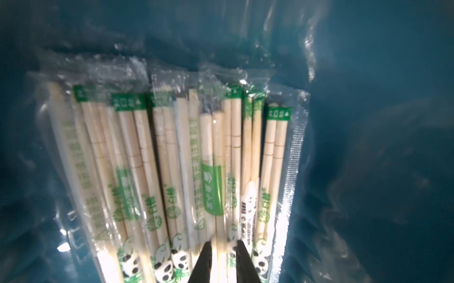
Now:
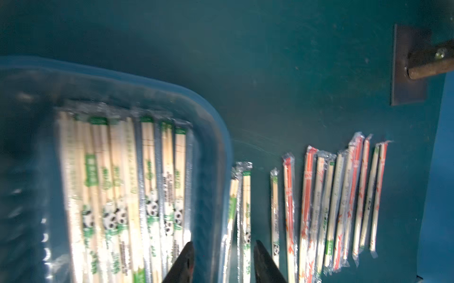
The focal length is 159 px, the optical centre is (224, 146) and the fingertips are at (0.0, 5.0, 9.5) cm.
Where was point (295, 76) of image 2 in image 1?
out of view
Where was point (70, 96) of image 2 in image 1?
[55, 41]
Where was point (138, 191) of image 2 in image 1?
[209, 225]
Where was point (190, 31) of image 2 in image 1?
out of view
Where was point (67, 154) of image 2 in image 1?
[75, 170]
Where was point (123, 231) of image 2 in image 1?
[183, 277]
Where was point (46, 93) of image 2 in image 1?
[9, 40]
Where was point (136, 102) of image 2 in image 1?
[207, 53]
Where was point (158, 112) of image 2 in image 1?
[250, 74]
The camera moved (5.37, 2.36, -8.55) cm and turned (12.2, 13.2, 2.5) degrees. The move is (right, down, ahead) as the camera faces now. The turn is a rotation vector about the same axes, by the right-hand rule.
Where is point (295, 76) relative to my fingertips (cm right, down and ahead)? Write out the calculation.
In image 1: out of view, so can't triangulate
Depth by eye ≈ 22.8 cm
Right of the camera ≈ 10.2 cm
Down from the camera ≈ -9.4 cm
From the fingertips = (right, down, depth) - fingertips = (10.2, -9.4, 22.8) - (0.0, 5.0, 9.5) = (10.2, -14.4, 13.3) cm
Would closing now pinch that exact spot? no
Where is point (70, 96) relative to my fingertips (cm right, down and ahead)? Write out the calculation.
In image 1: (55, 41)
Lens distortion: small
Without the rotation = (55, 41) rotated by (-12.2, -13.2, -2.5) degrees = (-22, 68)
Parallax in x = -22 - 70 = -92 px
Pixels from centre = -22 - 224 = -246 px
Depth = (focal length · move right - pixels from centre · move ahead) / parallax = (159 · 5.37 - (-246) · (-8.55)) / (-92) = (853.83 - 2103.3) / (-92) = -1249.47 / (-92) = 13.6 cm
Right of the camera ≈ -13.2 cm
Down from the camera ≈ -4.1 cm
From the fingertips = (right, down, depth) - fingertips = (-13.2, -4.1, 13.6) - (0.0, 5.0, 9.5) = (-13.2, -9.1, 4.1) cm
Would closing now pinch that exact spot? no
